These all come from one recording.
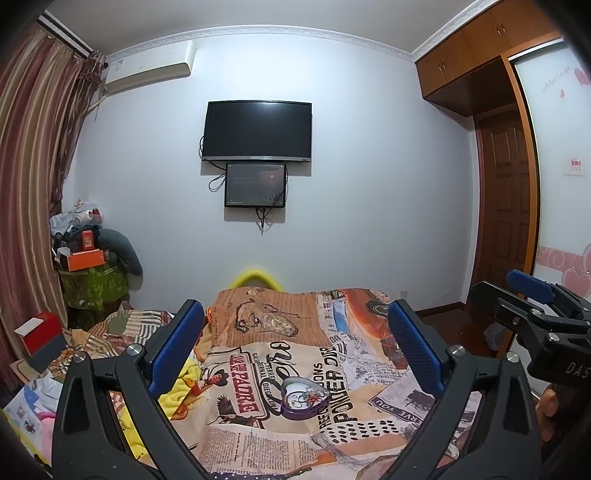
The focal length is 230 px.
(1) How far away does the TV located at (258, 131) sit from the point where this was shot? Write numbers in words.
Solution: one hundred thirty-nine centimetres
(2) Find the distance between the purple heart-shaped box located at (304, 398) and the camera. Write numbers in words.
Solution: thirty-six centimetres
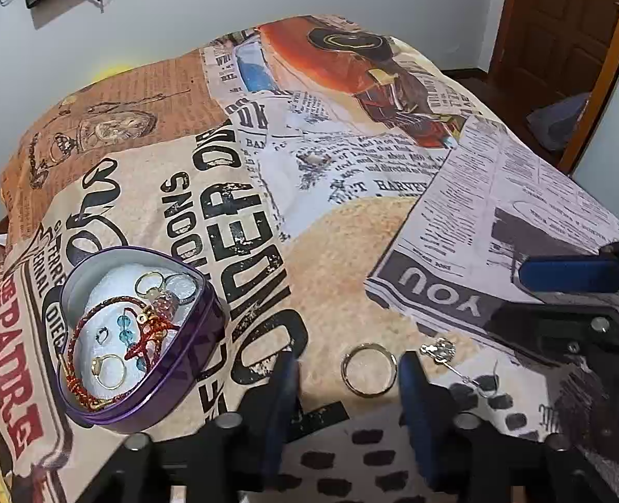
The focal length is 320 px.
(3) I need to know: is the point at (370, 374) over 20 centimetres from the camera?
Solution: no
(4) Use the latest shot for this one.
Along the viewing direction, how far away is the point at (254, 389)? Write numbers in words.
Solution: nine centimetres
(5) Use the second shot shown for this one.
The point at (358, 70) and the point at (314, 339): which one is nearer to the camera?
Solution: the point at (314, 339)
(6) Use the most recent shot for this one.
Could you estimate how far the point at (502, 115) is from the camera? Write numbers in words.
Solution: one hundred forty-two centimetres
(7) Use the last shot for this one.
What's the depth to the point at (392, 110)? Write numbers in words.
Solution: forty-two centimetres
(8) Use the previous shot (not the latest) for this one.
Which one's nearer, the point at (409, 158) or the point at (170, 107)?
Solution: the point at (170, 107)
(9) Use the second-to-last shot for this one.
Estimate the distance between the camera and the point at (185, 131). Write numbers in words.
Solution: one hundred thirty-eight centimetres
